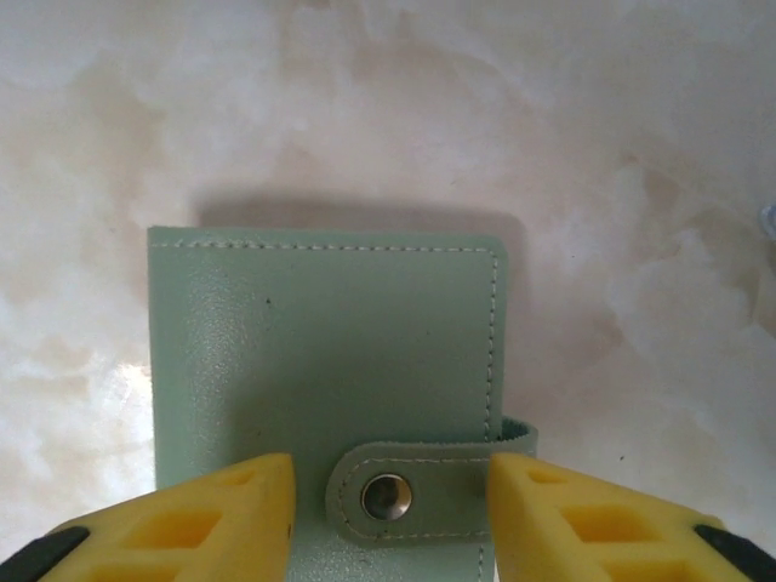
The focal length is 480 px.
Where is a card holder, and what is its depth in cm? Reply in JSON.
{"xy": [326, 364], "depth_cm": 9.3}
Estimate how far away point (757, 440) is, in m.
0.12
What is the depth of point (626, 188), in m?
0.12
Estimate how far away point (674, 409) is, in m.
0.12
